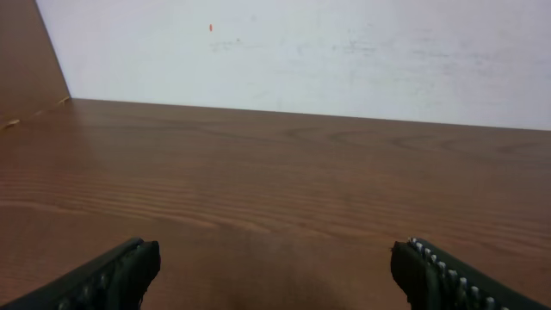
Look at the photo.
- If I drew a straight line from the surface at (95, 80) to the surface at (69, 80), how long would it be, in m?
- Roughly 0.064 meters
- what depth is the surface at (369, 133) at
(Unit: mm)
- Roughly 549 millimeters
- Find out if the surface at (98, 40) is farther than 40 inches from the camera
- No
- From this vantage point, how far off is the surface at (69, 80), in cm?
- Roughly 63.1 centimeters
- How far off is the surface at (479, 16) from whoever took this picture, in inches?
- Roughly 19.4 inches
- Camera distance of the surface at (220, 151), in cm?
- Roughly 47.0 centimeters
